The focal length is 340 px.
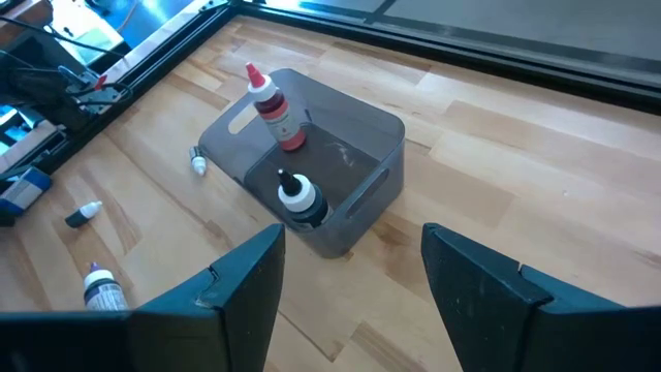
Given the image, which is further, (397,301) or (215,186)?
(215,186)

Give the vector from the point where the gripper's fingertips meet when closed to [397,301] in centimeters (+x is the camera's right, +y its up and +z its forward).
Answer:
(4.9, -8.4, 18.5)

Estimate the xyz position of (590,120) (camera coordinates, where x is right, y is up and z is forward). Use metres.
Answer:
(0.260, 0.064, 0.332)

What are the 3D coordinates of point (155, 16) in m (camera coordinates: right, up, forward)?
(-1.595, 1.539, 3.050)

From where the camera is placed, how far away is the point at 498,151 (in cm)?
34.5

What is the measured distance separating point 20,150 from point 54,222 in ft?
0.776

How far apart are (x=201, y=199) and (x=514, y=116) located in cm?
38.2

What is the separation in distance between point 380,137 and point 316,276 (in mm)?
174

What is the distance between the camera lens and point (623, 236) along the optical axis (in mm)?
269

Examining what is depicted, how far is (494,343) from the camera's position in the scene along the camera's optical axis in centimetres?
7.1

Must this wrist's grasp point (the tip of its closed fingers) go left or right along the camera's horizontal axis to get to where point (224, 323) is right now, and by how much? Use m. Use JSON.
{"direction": "left", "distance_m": 0.028}

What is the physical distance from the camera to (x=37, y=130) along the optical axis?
0.640 metres

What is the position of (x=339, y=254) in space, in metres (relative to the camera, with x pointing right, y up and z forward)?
(0.009, -0.068, 0.327)

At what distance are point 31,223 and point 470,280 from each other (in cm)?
64.7

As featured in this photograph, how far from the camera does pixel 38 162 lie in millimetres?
551

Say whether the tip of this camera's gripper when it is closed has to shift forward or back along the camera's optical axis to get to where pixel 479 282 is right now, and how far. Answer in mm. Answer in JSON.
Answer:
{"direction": "back", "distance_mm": 34}

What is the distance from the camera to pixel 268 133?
1.395ft

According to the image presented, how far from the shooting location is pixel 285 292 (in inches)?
12.92

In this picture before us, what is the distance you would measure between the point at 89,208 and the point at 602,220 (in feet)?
1.946

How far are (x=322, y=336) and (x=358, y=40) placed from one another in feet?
1.370

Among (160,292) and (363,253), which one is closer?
(363,253)

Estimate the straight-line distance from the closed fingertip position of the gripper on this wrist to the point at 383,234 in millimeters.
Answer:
229

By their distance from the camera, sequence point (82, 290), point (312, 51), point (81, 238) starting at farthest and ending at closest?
point (312, 51), point (81, 238), point (82, 290)

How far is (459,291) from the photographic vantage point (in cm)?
8.4

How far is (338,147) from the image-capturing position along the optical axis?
40.9 cm

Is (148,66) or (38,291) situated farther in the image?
(148,66)

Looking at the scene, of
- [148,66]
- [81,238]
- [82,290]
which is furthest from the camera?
[148,66]
